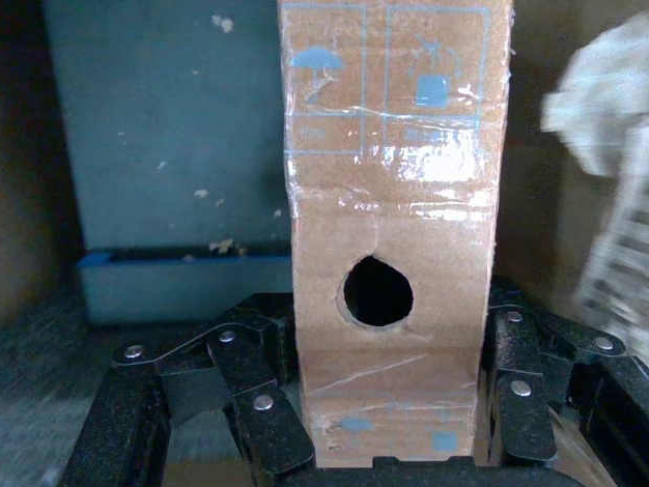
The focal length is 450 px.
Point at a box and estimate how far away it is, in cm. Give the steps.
Position in the image: (391, 223)
Opposite edges: (292, 233), (495, 233)
Size in pixels = 495 − 292 = 203 px
Real size ≈ 4.8 cm
Depth = focal length × real size ÷ size in pixels = 450 × 4.8 ÷ 203 = 10.6 cm
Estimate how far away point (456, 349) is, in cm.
11.7
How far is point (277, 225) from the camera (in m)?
0.257
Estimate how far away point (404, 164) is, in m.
0.102
